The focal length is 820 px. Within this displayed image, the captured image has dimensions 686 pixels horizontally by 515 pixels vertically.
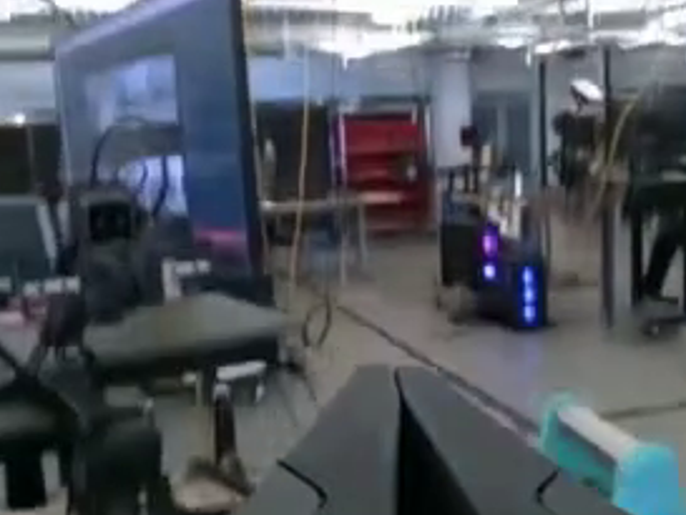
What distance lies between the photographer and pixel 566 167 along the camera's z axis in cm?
538.7

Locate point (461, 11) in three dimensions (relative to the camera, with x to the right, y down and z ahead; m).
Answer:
(0.739, -1.549, 5.181)

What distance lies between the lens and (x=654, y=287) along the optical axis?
536.1cm

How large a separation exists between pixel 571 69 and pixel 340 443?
18.415ft

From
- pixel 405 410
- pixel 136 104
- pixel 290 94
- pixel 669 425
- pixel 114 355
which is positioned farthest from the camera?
pixel 290 94

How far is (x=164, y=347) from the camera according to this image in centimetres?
127.2

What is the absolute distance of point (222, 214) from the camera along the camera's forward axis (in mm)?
1183

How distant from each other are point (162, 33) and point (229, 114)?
0.224 m

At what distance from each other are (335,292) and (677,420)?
2490mm

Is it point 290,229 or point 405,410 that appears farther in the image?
point 290,229

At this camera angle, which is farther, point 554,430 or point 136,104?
point 136,104

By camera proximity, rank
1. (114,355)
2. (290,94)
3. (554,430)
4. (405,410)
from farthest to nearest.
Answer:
(290,94)
(114,355)
(554,430)
(405,410)

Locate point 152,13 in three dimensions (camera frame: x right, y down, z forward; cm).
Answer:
(-30.0, -38.1, 127.3)

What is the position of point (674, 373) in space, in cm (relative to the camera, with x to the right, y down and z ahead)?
(171.9, 60.1, 429.7)

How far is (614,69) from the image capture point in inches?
210.92

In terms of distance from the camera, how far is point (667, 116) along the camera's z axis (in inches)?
199.66

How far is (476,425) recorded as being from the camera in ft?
0.276

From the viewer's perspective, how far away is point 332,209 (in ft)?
17.553

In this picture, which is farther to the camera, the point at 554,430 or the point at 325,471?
the point at 554,430

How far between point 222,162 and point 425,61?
4.317m

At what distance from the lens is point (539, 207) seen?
17.622 feet

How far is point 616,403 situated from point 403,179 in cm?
211.3

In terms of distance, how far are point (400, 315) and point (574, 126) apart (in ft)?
5.472
